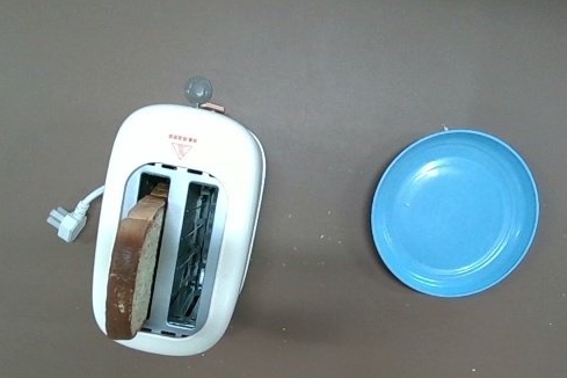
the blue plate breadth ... 19.7cm.
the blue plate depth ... 54.2cm.
